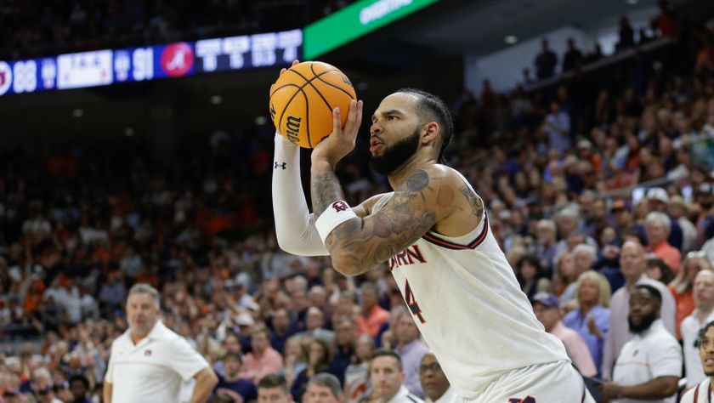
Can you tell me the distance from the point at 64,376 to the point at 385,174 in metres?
8.04

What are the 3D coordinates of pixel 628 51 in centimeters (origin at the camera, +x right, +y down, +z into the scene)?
(461, -255, 1638)

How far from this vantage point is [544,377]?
325 centimetres

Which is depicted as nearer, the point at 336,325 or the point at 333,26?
the point at 336,325

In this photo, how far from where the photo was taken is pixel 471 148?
56.2ft

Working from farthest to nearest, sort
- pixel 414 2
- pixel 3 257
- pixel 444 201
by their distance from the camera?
pixel 3 257, pixel 414 2, pixel 444 201

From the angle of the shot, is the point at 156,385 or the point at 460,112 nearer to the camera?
the point at 156,385

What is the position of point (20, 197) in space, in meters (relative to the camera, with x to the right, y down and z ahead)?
(-7.74, -0.09, 22.19)

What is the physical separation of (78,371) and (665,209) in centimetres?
676

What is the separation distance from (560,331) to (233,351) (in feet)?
9.80

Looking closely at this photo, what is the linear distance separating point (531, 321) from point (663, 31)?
13.3 metres

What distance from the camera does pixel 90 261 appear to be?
19.0 meters

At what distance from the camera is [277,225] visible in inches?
150

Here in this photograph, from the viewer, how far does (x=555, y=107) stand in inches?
591

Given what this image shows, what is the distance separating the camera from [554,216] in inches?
420

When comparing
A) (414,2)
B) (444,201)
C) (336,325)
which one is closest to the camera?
(444,201)

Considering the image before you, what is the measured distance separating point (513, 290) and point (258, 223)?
16.8 metres

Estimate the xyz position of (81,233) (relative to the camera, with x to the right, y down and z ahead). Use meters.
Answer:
(-5.75, 0.66, 20.08)

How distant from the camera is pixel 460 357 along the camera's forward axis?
130 inches

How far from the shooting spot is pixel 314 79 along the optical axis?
12.1ft

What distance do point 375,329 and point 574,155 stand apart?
185 inches

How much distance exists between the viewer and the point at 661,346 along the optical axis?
635 centimetres

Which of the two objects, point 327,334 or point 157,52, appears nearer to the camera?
point 327,334
